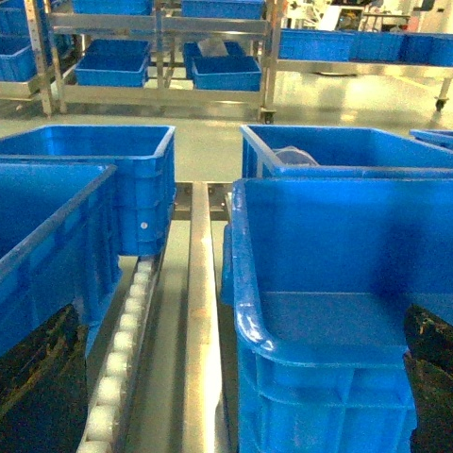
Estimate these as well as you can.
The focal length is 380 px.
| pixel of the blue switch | Not visible. |
